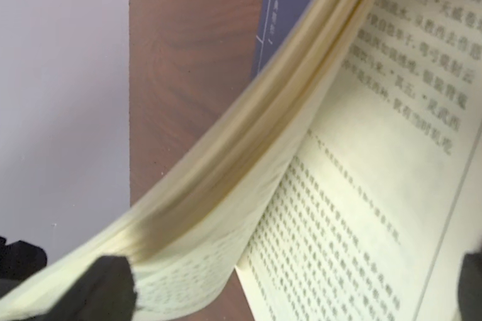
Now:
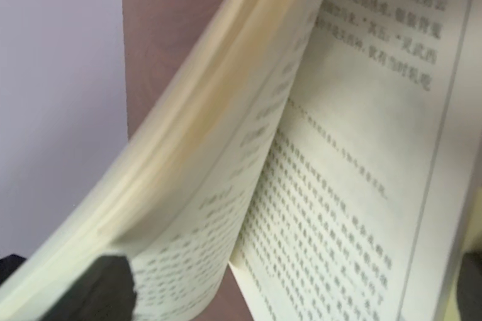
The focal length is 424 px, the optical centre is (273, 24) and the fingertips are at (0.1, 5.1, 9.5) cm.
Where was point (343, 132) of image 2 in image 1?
[360, 171]
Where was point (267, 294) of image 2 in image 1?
[272, 303]
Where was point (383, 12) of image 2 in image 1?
[411, 69]
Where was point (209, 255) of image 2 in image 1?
[216, 271]
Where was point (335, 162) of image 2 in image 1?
[350, 198]
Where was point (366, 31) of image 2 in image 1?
[392, 83]
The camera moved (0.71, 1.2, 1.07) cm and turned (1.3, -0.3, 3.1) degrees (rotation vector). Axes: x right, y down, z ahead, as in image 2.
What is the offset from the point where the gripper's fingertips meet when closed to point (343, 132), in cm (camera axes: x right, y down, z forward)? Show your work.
In image 1: (360, 171)
Lens distortion: small, but non-square pixels can throw off triangulation
Estimated depth ≈ 12.7 cm
Right of the camera ≈ 2.1 cm
Down from the camera ≈ 3.0 cm
From the fingertips = (right, down, depth) - fingertips = (2.1, 3.0, 12.7) - (0.1, 5.1, 9.5) = (2.0, -2.1, 3.2) cm
Between the fingers? no
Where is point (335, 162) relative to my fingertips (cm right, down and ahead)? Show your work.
In image 1: (350, 198)
Lens distortion: small, but non-square pixels can throw off triangulation
Estimated depth ≈ 13.0 cm
Right of the camera ≈ 1.9 cm
Down from the camera ≈ 4.0 cm
From the fingertips = (right, down, depth) - fingertips = (1.9, 4.0, 13.0) - (0.1, 5.1, 9.5) = (1.8, -1.1, 3.5) cm
Between the fingers? no
